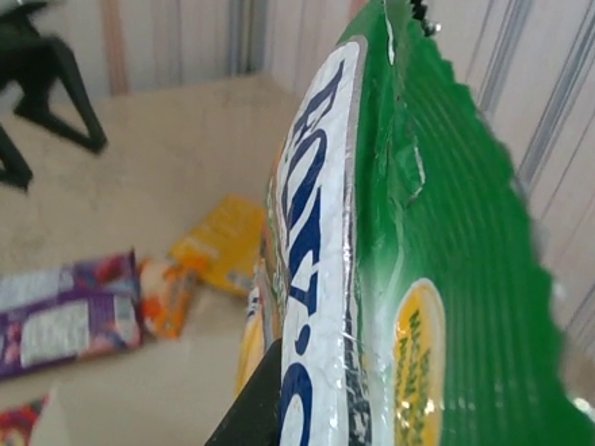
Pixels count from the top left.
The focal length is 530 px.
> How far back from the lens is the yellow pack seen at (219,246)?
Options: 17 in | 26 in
26 in
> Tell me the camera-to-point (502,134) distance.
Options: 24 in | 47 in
24 in
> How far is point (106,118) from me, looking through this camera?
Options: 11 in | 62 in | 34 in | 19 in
34 in
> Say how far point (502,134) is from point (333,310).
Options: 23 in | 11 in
23 in
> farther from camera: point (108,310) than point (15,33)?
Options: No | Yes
Yes
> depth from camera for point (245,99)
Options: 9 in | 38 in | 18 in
38 in
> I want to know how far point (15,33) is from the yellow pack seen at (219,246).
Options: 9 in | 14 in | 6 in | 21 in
14 in
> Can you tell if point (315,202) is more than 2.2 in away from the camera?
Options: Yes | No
Yes
